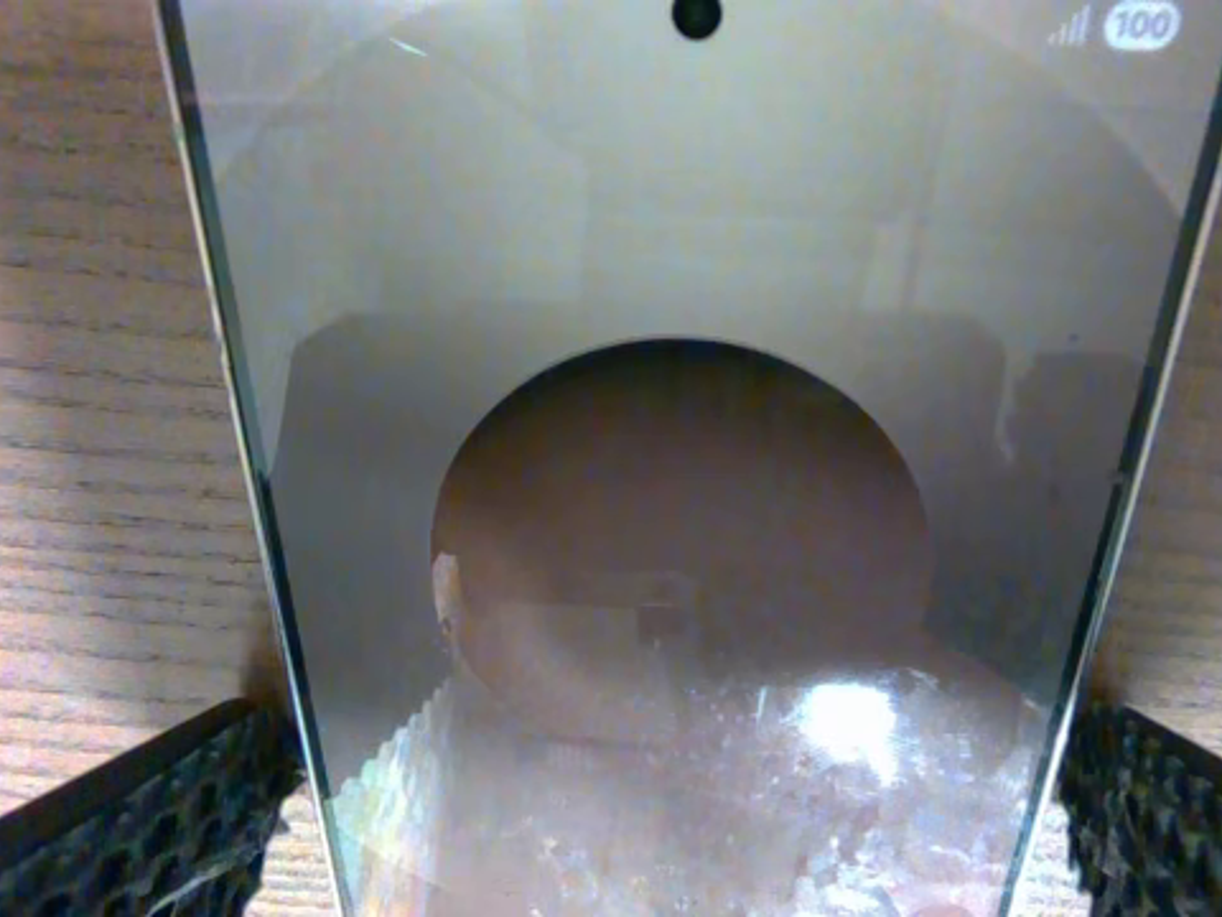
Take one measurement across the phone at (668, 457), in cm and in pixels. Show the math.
True size ≈ 8.3 cm
Edge pixels: (243, 457), (1144, 457)
Apparent size = 1144 - 243 = 901 px
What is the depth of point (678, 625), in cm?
8.1
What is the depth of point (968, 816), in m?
0.090
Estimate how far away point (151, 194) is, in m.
0.071
